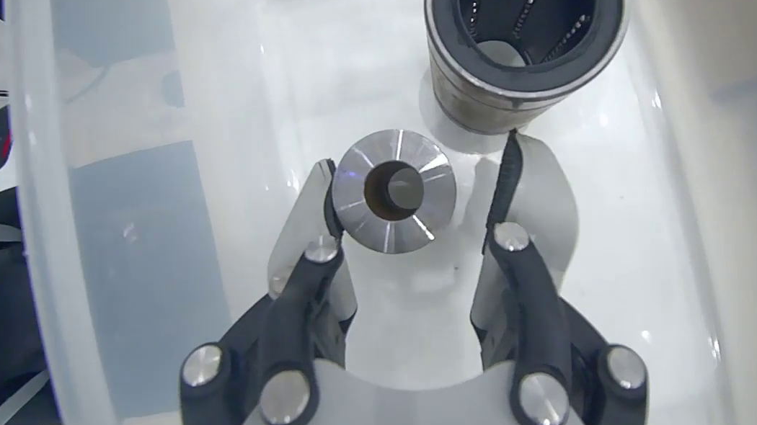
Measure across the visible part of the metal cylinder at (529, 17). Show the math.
Physical size ~ 5.0 cm
Edges: (427, 29), (625, 7)
Size in the image = sqrt((625 - 427)**2 + (29 - 7)**2) = 199 px
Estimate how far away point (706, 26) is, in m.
0.117
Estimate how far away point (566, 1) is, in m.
0.097
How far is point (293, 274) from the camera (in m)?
0.084
